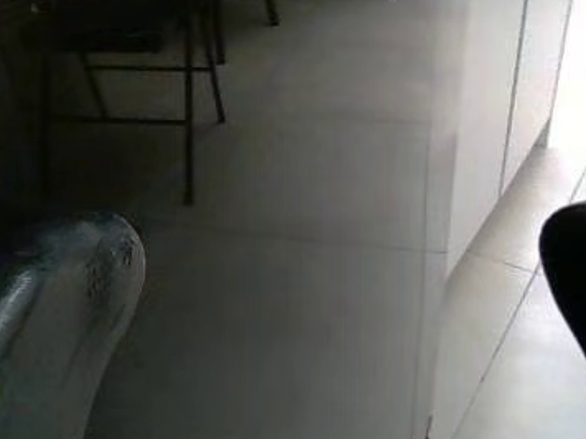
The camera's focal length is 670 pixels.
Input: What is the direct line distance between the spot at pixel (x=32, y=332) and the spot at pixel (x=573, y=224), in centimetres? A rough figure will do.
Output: 7 cm
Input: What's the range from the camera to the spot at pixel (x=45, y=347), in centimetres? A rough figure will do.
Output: 7 cm
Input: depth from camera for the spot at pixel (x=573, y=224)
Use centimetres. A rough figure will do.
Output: 10 cm
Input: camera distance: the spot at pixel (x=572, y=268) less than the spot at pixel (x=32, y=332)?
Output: no
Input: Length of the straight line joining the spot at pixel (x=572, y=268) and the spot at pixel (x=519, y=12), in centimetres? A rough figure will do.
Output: 121 cm
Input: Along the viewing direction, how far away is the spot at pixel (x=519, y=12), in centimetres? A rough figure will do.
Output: 118 cm
